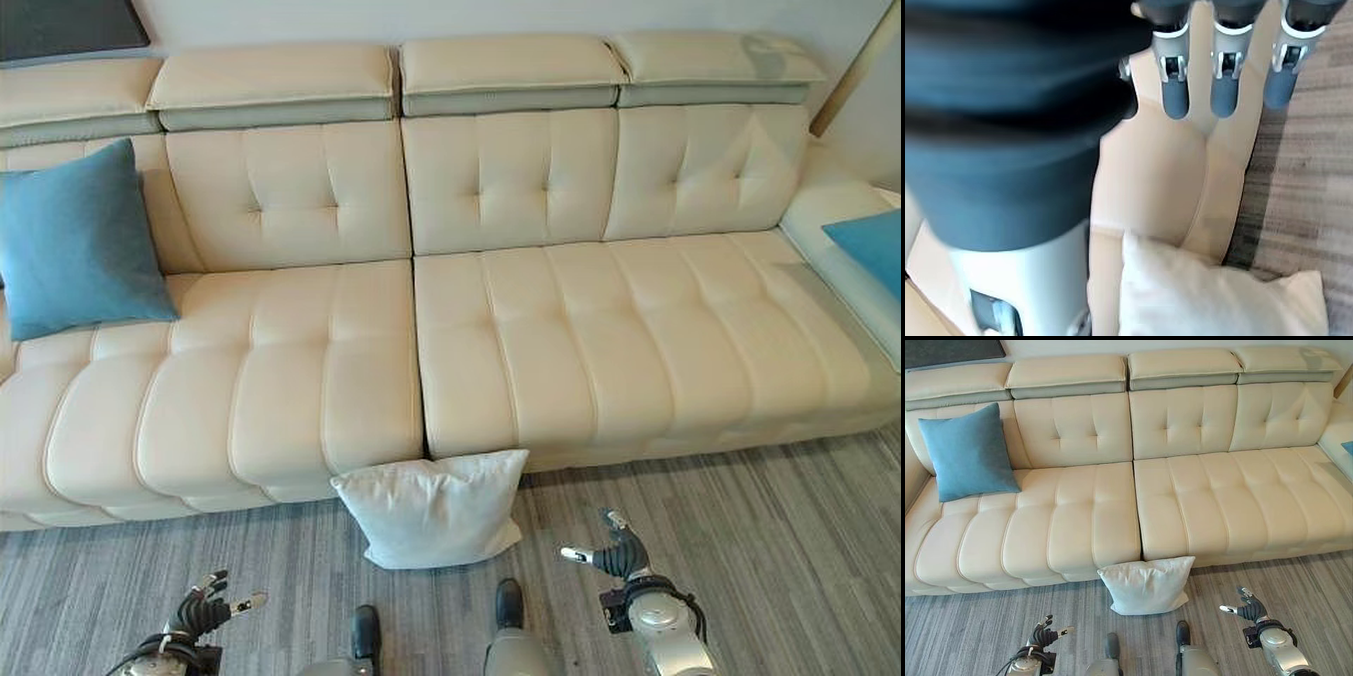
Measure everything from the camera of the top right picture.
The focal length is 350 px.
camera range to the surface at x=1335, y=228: 59 cm
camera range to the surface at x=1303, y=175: 66 cm
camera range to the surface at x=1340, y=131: 64 cm
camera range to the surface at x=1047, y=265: 7 cm
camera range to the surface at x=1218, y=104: 19 cm
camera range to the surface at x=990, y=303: 8 cm
